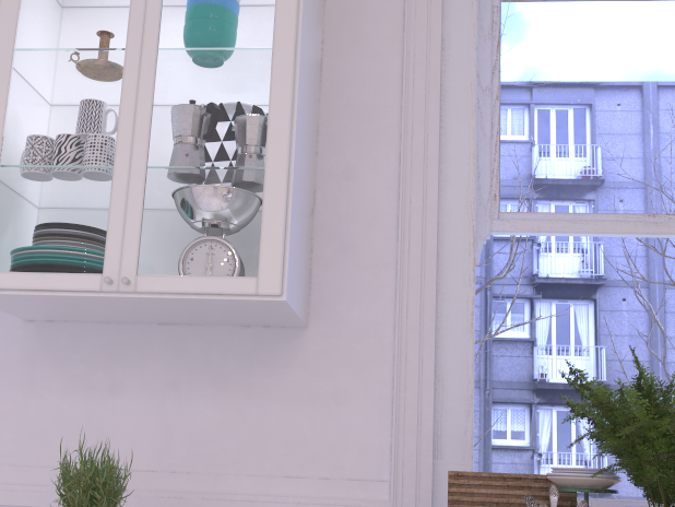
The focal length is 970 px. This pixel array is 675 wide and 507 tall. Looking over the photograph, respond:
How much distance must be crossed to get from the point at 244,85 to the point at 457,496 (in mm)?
1131

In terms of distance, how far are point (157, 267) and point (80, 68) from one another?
0.58 meters

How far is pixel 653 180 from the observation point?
2837 millimetres

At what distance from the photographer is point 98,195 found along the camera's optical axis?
242 cm

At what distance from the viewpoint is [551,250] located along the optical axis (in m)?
6.05

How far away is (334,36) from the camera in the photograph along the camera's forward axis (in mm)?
2890

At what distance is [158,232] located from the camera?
2379 mm

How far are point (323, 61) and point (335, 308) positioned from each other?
0.74 m

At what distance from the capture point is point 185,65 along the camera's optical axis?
8.14 ft

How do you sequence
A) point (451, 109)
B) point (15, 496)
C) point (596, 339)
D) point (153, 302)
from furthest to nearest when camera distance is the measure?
point (596, 339) > point (451, 109) > point (15, 496) > point (153, 302)

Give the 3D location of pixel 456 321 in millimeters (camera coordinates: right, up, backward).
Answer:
(329, -189, -2684)

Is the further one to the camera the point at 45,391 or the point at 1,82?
the point at 45,391

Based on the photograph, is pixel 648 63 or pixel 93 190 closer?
pixel 93 190

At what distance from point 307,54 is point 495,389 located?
371cm

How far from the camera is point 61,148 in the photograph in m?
2.46

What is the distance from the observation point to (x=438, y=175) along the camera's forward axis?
9.16ft

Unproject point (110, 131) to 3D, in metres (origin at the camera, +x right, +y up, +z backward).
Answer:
(-0.57, 0.31, -2.46)

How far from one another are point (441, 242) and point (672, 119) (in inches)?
31.5

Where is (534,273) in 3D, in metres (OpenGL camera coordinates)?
(1.23, -0.13, -6.03)

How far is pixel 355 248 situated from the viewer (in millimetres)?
2728

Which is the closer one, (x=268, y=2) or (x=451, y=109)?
(x=268, y=2)

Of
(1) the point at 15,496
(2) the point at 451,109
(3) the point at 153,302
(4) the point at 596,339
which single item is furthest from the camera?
(4) the point at 596,339

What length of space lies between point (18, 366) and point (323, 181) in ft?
3.32
